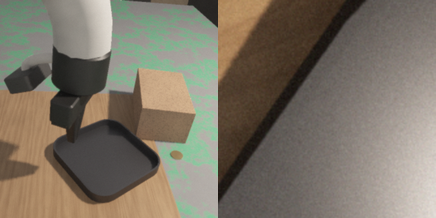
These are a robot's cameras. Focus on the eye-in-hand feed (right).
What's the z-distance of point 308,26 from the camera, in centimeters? About 14.0cm.
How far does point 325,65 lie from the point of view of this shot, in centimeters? That's 12.6cm.
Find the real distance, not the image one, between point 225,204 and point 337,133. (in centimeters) It comes to 2.9cm.
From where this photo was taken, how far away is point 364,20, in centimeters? 12.1cm, roughly.
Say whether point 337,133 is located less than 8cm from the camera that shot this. no
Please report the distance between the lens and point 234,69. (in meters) Approximately 0.145m.
